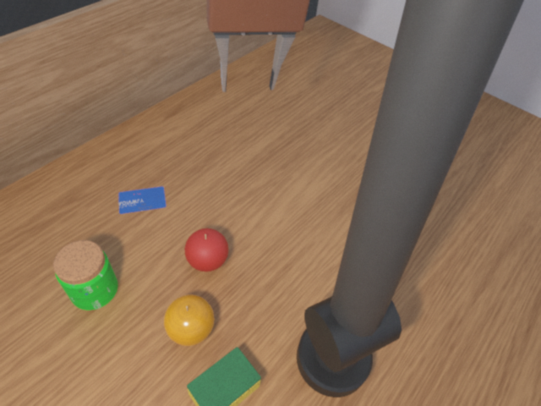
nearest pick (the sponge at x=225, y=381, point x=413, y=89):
point x=413, y=89
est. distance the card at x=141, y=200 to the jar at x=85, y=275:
0.24 meters
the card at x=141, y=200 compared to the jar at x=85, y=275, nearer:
the jar
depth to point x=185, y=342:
0.60 meters
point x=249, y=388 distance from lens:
0.57 meters
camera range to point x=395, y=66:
0.27 meters
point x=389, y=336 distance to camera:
0.51 meters
